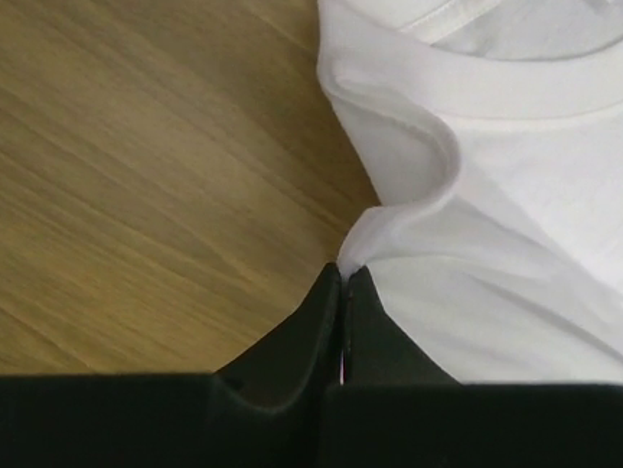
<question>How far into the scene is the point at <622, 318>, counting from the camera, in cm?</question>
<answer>23.4 centimeters</answer>
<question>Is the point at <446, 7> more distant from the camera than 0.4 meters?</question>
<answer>nope</answer>
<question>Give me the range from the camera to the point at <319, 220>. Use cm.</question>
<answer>22.4 centimeters</answer>
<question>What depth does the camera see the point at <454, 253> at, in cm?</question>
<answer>21.6 centimeters</answer>
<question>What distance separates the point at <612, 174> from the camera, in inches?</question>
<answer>8.3 inches</answer>
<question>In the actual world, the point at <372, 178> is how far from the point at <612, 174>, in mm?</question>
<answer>96 millimeters</answer>
